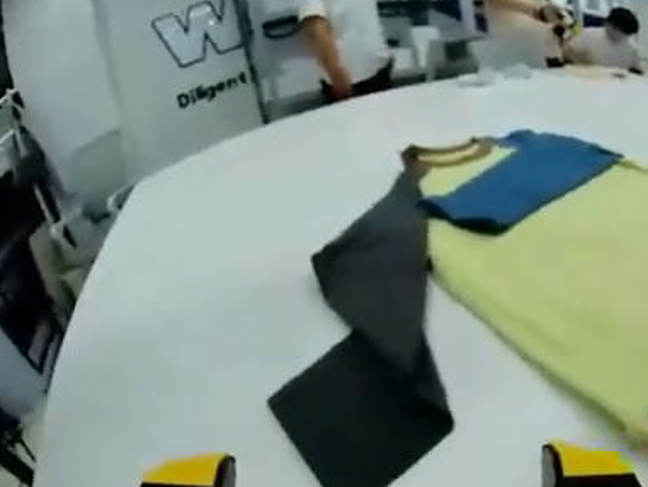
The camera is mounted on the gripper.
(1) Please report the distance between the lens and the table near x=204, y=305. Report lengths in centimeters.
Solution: 31.3 cm from the camera.
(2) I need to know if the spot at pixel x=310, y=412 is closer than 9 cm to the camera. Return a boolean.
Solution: False
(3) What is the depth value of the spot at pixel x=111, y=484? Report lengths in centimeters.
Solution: Somewhere near 17.0 cm.
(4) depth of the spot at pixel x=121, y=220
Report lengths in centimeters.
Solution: It's 68.5 cm away.
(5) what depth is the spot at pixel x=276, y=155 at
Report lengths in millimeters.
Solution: Its depth is about 696 mm.
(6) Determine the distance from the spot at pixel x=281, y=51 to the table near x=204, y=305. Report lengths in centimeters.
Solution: 240.6 cm
